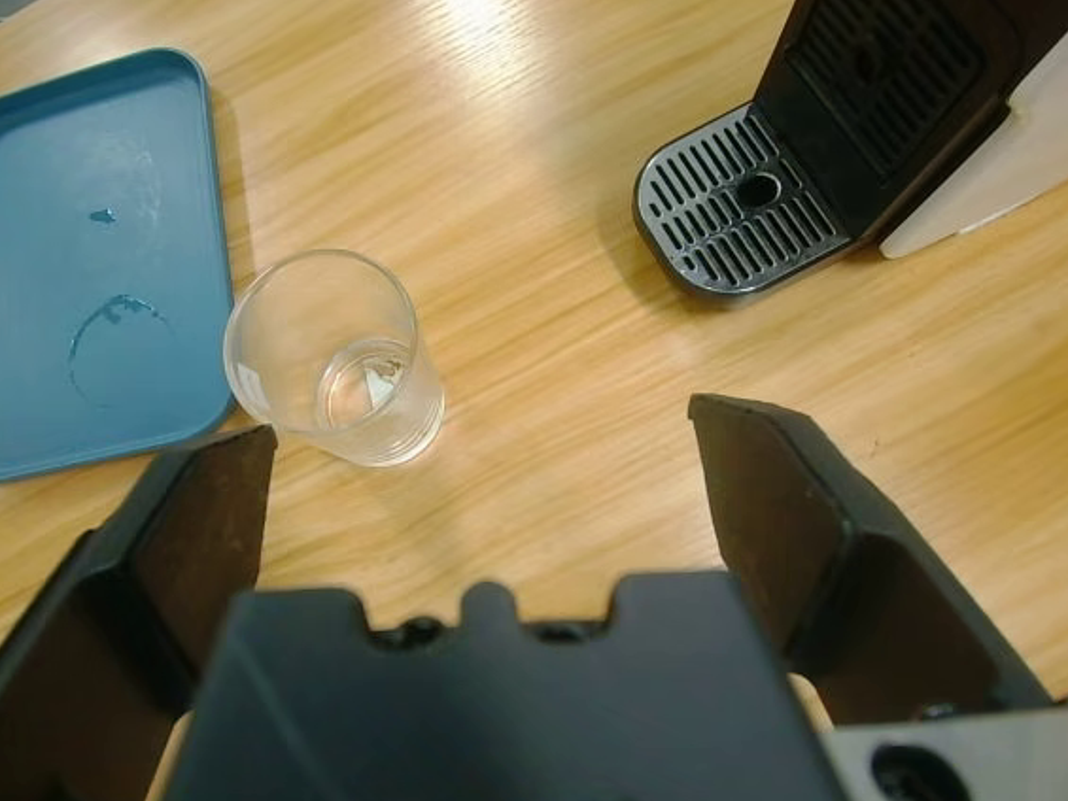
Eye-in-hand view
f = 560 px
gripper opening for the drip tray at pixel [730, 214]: 75 millimetres
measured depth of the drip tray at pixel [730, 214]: 255 millimetres
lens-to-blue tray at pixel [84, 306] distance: 308 millimetres
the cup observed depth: 287 millimetres
